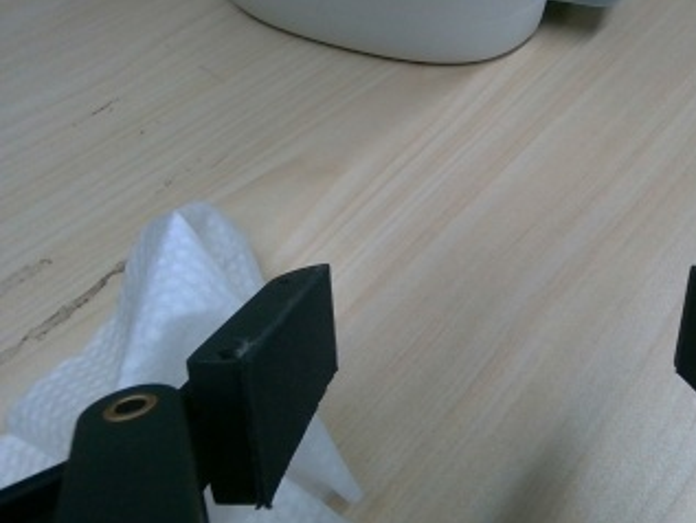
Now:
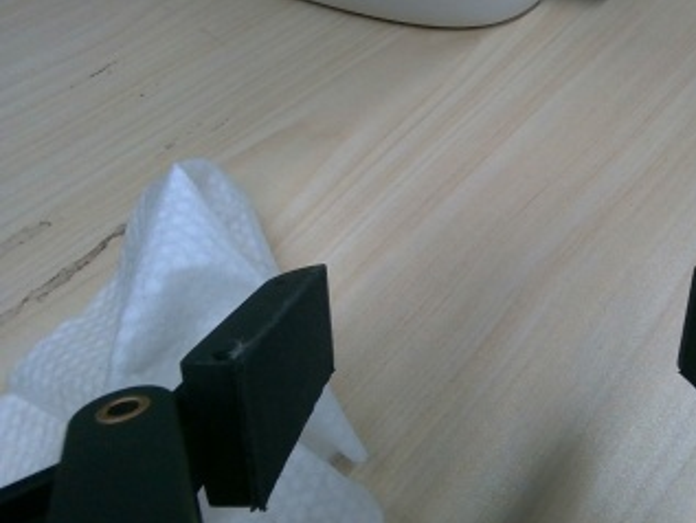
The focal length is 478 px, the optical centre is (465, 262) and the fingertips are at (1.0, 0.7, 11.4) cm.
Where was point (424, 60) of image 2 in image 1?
[418, 96]
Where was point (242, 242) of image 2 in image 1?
[240, 283]
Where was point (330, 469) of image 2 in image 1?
[325, 508]
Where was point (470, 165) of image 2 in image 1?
[464, 200]
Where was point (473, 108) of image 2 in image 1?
[465, 144]
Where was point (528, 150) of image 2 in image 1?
[519, 185]
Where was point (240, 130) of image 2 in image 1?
[238, 167]
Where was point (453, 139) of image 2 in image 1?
[446, 174]
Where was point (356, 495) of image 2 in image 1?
out of view
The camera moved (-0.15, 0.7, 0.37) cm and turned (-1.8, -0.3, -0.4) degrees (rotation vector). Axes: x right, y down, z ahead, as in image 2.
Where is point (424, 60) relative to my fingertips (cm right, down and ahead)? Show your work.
Match in image 1: (418, 96)
Lens distortion: small
With the camera's turn undone = (418, 96) rotated by (1.8, 0.3, 0.4) degrees = (421, 79)
Disparity in y = 79 − 60 = 19 px
Pixels from centre = 79 − 262 = -183 px
Depth = (focal length × move down − pixels from centre × move ahead) ÷ disparity = (478 × 0.7 − (-183) × 0.37) ÷ 19 = (334.6 − (-67.71)) ÷ 19 = 402.31 ÷ 19 = 21.2 cm
Right of the camera = (x − centre x) × depth ÷ focal length = (424 − 465) × 21.2 ÷ 478 = -1.8 cm
Down from the camera = (y − centre y) × depth ÷ focal length = (60 − 262) × 21.2 ÷ 478 = -9.0 cm
From the fingertips = (right, down, depth) − fingertips = (-1.8, -9.0, 21.2) − (1.0, 0.7, 11.4) = (-2.8, -9.7, 9.8) cm
If I closed now, would that point be between the fingertips? no
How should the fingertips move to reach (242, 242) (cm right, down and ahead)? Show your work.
Match in image 1: (240, 283)
Lens distortion: small
With the camera's turn undone = (240, 283) rotated by (1.8, 0.3, 0.4) degrees = (243, 266)
Disparity in y = 266 − 242 = 24 px
Pixels from centre = 266 − 262 = 4 px
Depth = (focal length × move down − pixels from centre × move ahead) ÷ disparity = (478 × 0.7 − 4 × 0.37) ÷ 24 = (334.6 − 1.48) ÷ 24 = 333.12 ÷ 24 = 13.9 cm
Right of the camera = (x − centre x) × depth ÷ focal length = (242 − 465) × 13.9 ÷ 478 = -6.5 cm
Down from the camera = (y − centre y) × depth ÷ focal length = (242 − 262) × 13.9 ÷ 478 = -0.6 cm
From the fingertips = (right, down, depth) − fingertips = (-6.5, -0.6, 13.9) − (1.0, 0.7, 11.4) = (-7.5, -1.3, 2.5) cm
If I closed now, would that point be between the fingertips? no
